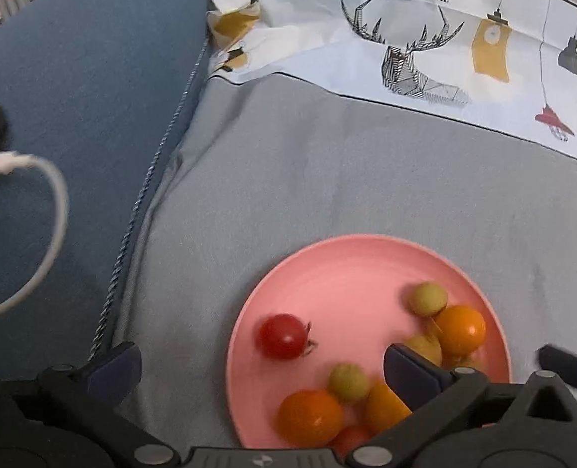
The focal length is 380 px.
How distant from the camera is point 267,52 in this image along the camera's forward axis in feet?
1.460

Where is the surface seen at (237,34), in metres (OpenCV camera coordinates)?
(-0.065, -0.272, 0.450)

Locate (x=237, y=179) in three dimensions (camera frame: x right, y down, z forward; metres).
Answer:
(-0.043, -0.047, 0.312)

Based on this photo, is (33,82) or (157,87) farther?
(157,87)

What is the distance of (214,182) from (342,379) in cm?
18.6

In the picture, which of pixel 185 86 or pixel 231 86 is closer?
pixel 185 86

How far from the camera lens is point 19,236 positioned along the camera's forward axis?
0.135 meters

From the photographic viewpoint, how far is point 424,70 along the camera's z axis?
44.8cm

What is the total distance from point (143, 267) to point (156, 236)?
2.7 cm

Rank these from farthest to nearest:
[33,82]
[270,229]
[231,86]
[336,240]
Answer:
[231,86]
[270,229]
[336,240]
[33,82]

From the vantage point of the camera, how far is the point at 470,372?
0.313 ft

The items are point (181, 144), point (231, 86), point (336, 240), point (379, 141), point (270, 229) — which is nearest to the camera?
point (336, 240)

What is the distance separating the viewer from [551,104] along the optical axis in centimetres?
44.7

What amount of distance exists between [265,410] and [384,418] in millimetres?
72

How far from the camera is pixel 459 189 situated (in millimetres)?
344

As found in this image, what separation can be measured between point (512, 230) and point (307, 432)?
0.273 metres

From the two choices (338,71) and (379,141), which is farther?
(338,71)

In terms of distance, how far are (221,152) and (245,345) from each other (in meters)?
0.178

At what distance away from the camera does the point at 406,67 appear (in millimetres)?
442

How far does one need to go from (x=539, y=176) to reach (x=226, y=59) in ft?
1.344

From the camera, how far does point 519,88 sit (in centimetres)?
45.3

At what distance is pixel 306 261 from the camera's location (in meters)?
0.260

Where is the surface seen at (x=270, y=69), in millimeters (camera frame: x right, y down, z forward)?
(-20, -199, 421)
